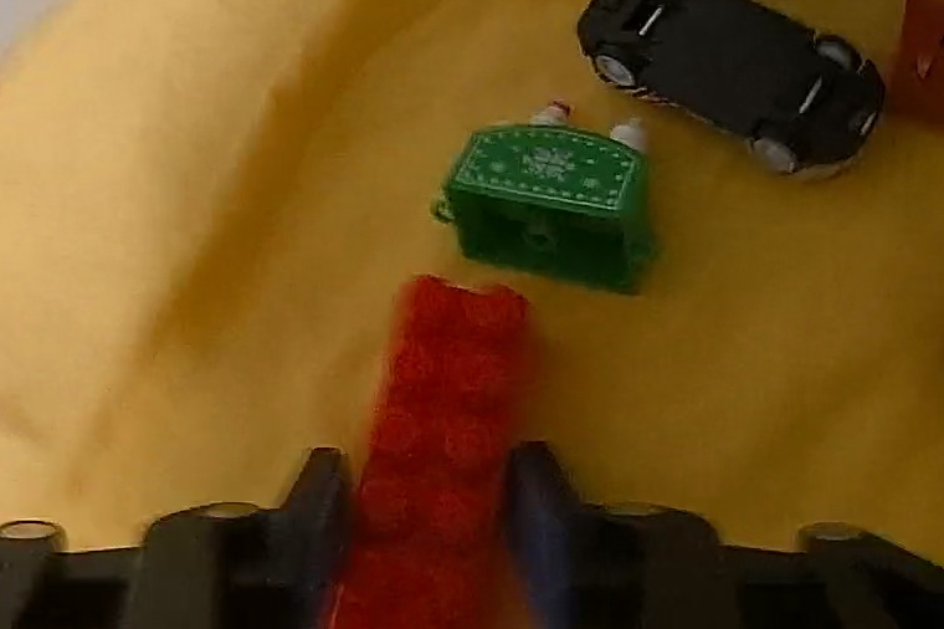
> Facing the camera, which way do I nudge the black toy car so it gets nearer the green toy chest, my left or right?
right
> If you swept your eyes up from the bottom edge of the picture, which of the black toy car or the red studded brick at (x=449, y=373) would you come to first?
the red studded brick
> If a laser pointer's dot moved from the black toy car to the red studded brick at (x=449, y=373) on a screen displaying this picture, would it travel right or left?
left
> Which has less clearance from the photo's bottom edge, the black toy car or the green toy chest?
the green toy chest
